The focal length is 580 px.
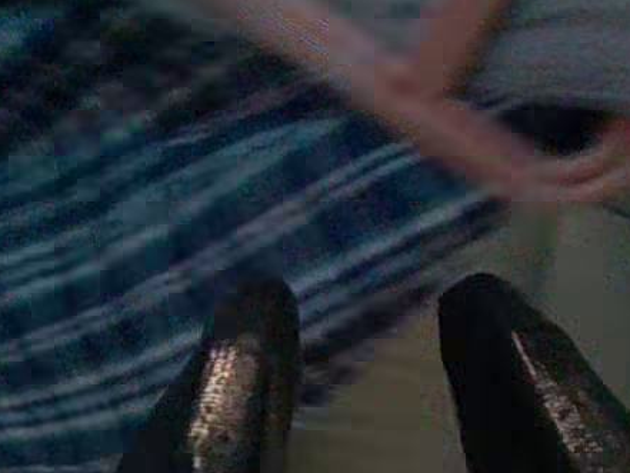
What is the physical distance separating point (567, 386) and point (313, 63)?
0.066 m

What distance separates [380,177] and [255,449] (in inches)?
2.56

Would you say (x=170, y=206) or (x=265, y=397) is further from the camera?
(x=170, y=206)

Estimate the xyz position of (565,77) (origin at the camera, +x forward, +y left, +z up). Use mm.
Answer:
(87, -38, 24)

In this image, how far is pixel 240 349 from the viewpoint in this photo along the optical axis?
2.77 inches

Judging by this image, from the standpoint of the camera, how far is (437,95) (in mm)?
94

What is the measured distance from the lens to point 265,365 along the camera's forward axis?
69mm

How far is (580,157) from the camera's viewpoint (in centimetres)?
8.8

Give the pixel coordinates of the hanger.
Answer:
[470,140]

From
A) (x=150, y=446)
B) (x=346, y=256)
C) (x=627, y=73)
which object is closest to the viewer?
(x=150, y=446)

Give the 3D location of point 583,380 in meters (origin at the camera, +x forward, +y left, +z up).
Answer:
(0.066, -0.032, -0.017)

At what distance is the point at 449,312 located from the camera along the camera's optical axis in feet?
0.332

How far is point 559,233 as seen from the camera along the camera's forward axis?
21.32 inches

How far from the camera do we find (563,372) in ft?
0.219

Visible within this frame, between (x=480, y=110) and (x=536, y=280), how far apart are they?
0.455 meters

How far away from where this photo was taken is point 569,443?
59mm

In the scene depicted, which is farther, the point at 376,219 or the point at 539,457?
the point at 376,219

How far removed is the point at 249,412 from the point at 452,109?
0.059 m
